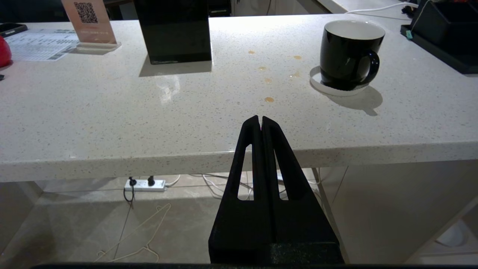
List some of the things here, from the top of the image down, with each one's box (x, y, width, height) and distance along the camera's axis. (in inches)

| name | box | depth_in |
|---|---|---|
| black rectangular box | [134, 0, 77, 64] | 19.0 |
| black mug | [320, 20, 65, 71] | 14.9 |
| black tray | [400, 25, 78, 49] | 18.0 |
| white paper sheet | [5, 29, 74, 32] | 24.7 |
| white coaster | [310, 66, 58, 30] | 18.1 |
| white power strip | [124, 179, 43, 13] | 52.8 |

